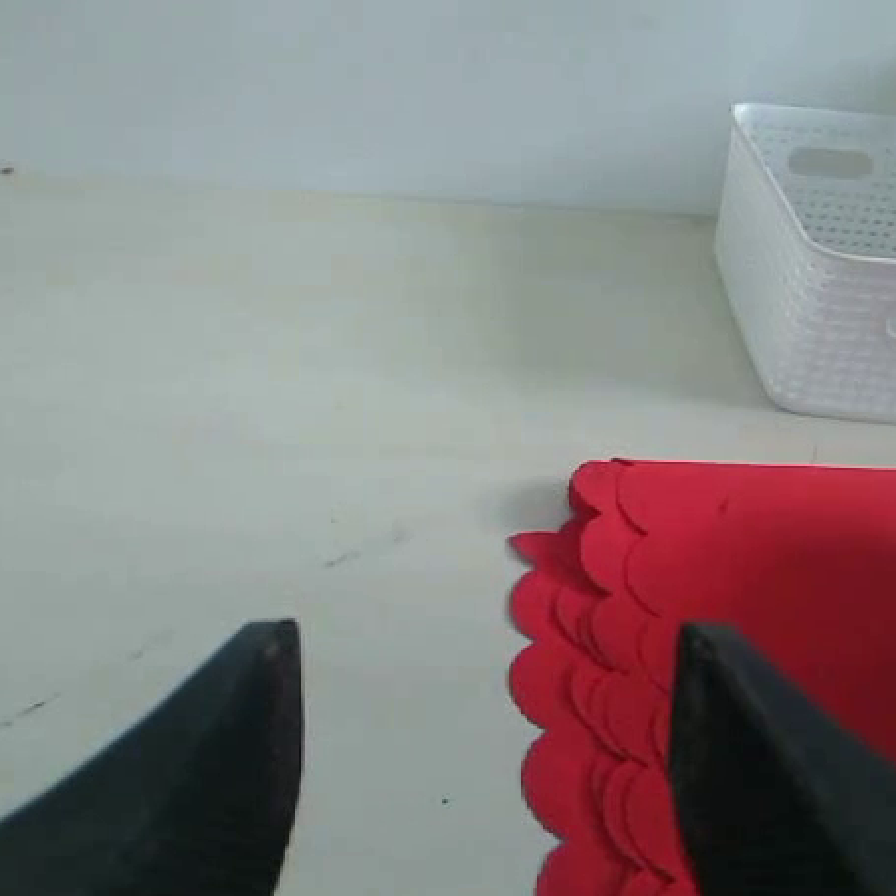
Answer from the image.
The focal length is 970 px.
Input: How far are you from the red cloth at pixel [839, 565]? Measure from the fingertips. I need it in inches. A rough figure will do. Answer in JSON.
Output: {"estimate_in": 12}
